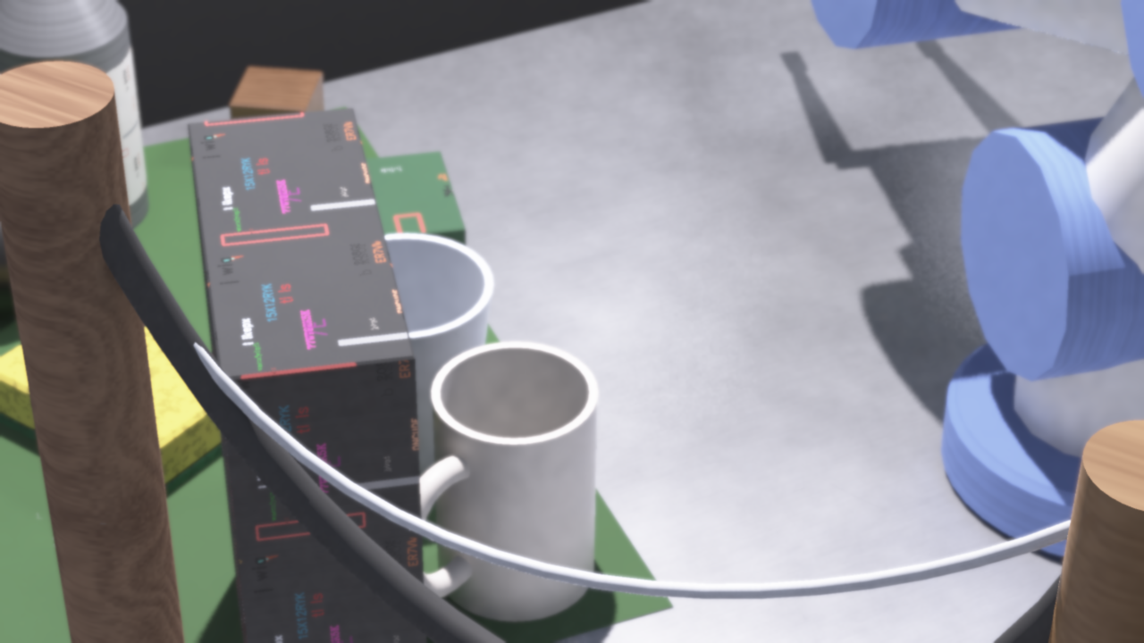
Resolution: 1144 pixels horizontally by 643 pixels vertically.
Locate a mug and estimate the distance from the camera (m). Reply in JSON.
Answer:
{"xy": [513, 476], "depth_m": 0.870}

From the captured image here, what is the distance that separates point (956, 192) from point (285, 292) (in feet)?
1.809

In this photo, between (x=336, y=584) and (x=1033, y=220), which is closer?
(x=336, y=584)

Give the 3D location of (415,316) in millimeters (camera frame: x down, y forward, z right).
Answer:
(-2, 989, -69)

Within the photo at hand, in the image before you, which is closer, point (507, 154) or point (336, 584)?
point (336, 584)

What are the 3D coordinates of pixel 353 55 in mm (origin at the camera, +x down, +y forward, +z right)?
(-193, 1624, -158)

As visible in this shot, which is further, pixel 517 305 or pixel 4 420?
pixel 517 305

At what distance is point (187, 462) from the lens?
3.213 feet

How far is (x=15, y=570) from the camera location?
93.7cm

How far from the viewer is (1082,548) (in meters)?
0.383

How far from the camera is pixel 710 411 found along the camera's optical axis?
3.380 ft

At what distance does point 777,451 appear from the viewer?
1007 millimetres

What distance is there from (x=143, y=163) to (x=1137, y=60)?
55.1 centimetres

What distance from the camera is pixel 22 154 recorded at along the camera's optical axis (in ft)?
1.533

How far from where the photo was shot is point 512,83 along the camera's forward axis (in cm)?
127.2

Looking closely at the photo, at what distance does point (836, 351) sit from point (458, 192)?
0.231 metres

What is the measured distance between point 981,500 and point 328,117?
1.114ft

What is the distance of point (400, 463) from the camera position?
0.718 meters
